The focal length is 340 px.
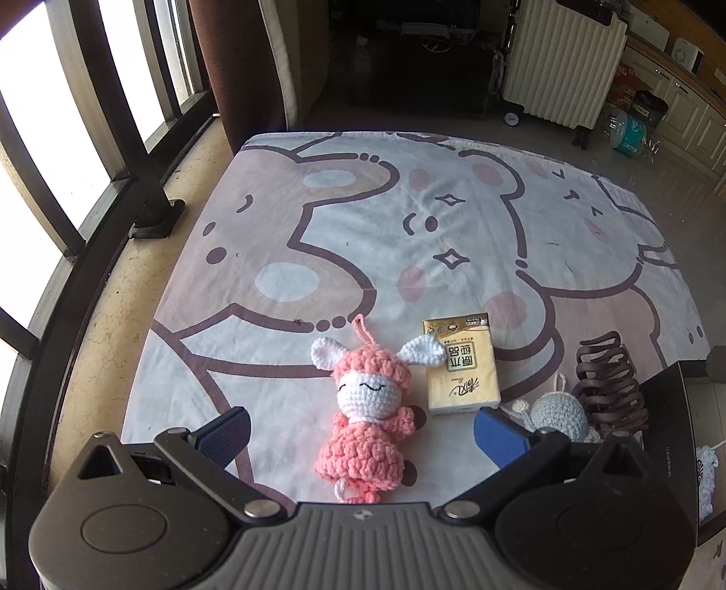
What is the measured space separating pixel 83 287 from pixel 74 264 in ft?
0.10

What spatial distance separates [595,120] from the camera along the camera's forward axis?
757mm

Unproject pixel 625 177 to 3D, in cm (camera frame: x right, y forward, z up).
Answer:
(90.9, 80.4, 52.8)

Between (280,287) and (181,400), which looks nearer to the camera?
(181,400)

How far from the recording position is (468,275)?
32.6cm

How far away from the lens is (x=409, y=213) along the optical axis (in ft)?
1.22

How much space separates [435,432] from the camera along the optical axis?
253 millimetres

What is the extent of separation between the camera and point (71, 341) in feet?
0.88

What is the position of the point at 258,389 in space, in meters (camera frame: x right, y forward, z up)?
(-0.086, 0.271, -0.049)

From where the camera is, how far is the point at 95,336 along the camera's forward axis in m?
0.35

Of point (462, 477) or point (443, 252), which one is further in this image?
point (443, 252)

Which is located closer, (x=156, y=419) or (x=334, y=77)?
(x=156, y=419)

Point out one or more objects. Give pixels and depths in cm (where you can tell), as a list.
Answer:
- window railing (120, 98)
- pink crochet doll (363, 408): 22.3 cm
- yellow tissue pack (461, 363): 24.8 cm
- cartoon-print cloth (363, 218): 36.6 cm
- grey-blue crochet doll (558, 415): 20.7 cm

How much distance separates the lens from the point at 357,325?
0.30 m

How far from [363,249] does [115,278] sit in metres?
0.37

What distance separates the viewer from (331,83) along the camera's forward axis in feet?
2.87

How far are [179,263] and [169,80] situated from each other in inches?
13.25

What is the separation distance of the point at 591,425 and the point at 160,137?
25.82 inches
